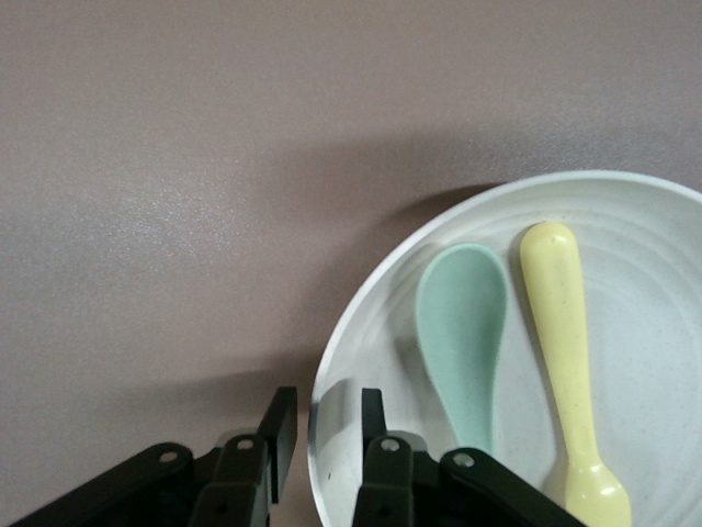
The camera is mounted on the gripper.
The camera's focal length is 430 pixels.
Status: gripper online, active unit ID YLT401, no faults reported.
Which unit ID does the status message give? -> YLT401
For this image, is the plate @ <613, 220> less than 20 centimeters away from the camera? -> Yes.
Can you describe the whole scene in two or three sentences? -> A round white plate sits on a plain greyish surface, partly cut off by the right and bottom edges of the photo. Two spoon-like utensils, one pale green and one pale yellow, lie on it. The black jaws of a gripper reach in from the bottom.
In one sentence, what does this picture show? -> A black gripper is at the edge of a white plate that holds a pale green utensil and a pale yellow one.
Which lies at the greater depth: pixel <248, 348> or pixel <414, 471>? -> Farther: pixel <248, 348>
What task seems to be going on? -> Picking up or placing utensils on a plate
